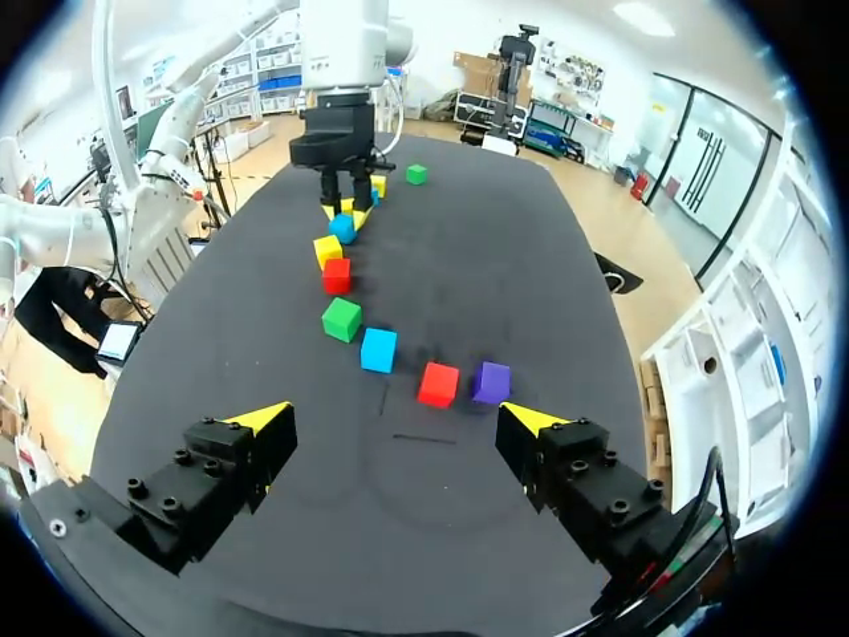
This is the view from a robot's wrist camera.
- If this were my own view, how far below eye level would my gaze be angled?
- Roughly 53 degrees
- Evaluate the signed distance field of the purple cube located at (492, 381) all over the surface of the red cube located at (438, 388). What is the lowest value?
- Roughly 1.9 centimeters
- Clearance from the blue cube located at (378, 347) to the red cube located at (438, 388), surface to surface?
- Roughly 3.0 centimeters
